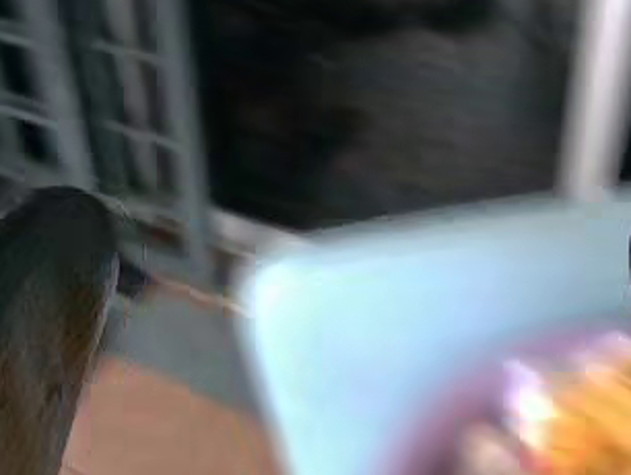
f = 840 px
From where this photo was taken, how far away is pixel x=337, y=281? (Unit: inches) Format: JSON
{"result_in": 17.8}
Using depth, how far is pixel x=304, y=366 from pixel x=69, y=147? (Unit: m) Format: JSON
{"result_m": 0.884}
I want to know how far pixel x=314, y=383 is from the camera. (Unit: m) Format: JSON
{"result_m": 0.475}
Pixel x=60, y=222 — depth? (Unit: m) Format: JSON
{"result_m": 0.087}
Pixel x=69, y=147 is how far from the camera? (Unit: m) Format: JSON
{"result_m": 1.249}
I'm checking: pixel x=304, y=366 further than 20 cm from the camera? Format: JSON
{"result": true}
